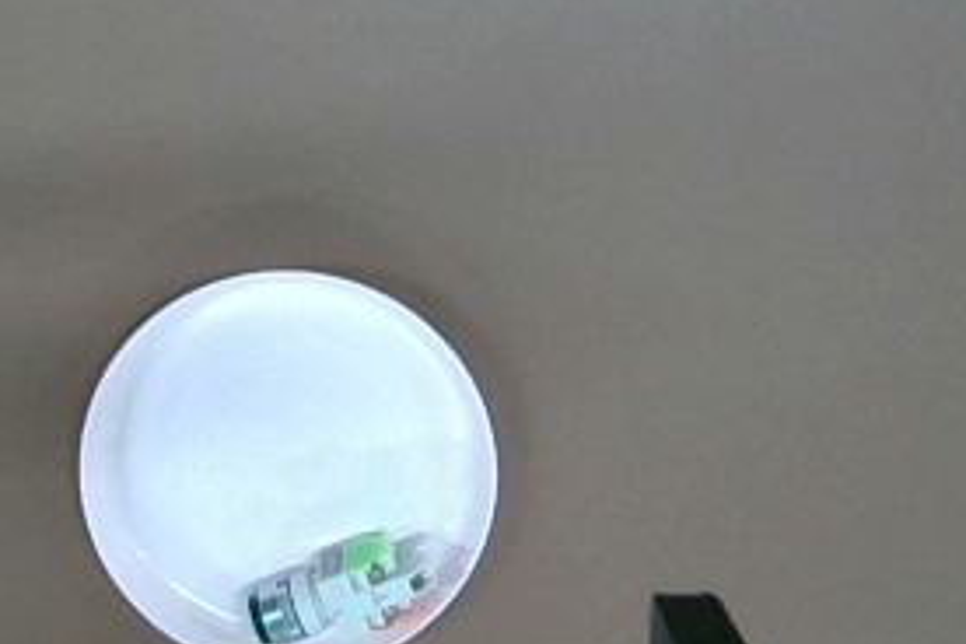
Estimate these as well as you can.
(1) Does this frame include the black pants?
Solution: no
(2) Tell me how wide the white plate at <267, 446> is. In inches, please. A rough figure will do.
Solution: 7
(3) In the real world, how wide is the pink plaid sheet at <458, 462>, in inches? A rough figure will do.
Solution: pink plaid sheet not visible
